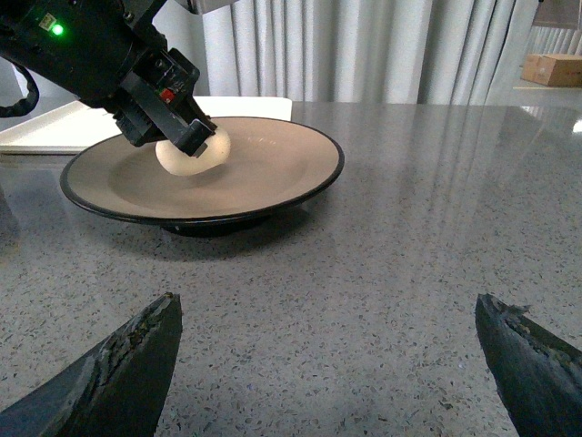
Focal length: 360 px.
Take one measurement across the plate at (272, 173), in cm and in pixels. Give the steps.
Actual span ~ 20.1 cm
Opposite edges: (73, 203), (343, 154)
Span in the image = sqrt((343 - 73)**2 + (203 - 154)**2) = 274 px
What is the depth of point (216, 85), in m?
0.69
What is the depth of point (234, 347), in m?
0.19
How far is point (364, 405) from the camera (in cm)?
16.3
